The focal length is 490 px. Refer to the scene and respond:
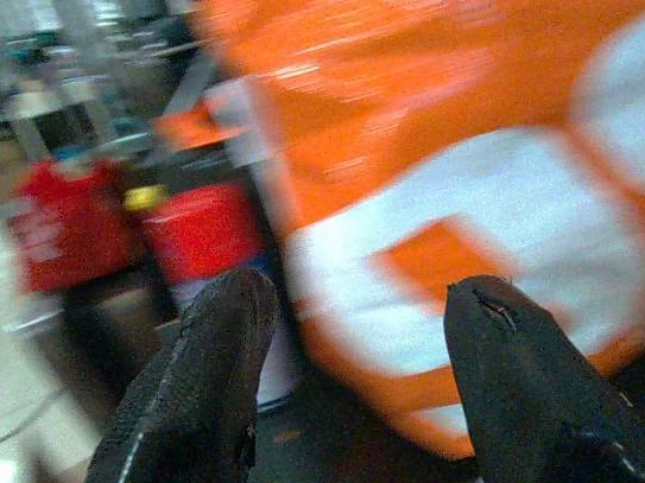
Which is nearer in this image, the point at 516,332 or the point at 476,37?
the point at 516,332

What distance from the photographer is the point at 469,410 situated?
8.9cm

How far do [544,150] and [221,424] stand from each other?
246 mm

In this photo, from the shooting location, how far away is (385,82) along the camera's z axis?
0.831ft

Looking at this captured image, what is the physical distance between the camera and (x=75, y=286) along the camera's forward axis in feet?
3.04

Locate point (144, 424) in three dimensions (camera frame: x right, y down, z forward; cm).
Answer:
(-2.2, 2.2, 5.8)

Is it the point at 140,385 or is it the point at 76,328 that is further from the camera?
the point at 76,328

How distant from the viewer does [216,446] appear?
0.07 metres

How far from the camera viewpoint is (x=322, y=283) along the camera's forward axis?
296 millimetres

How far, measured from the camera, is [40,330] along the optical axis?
0.87 m

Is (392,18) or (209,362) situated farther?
(392,18)

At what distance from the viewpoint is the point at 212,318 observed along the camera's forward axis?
0.07 meters

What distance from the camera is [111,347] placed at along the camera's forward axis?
0.92 meters

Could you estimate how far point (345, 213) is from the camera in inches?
10.75

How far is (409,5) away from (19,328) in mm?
916

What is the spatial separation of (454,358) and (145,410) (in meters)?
0.06

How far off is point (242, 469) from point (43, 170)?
968mm

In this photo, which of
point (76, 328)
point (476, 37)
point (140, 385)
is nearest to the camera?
point (140, 385)

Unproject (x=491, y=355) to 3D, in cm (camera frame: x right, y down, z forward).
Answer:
(2.7, 1.8, 7.8)

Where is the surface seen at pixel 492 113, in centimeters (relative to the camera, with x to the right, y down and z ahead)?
(8.7, -6.6, 25.0)

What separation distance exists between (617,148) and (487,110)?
0.08 metres

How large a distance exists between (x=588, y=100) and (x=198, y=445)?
10.44 inches

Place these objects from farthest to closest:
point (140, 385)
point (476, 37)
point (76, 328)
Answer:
1. point (76, 328)
2. point (476, 37)
3. point (140, 385)
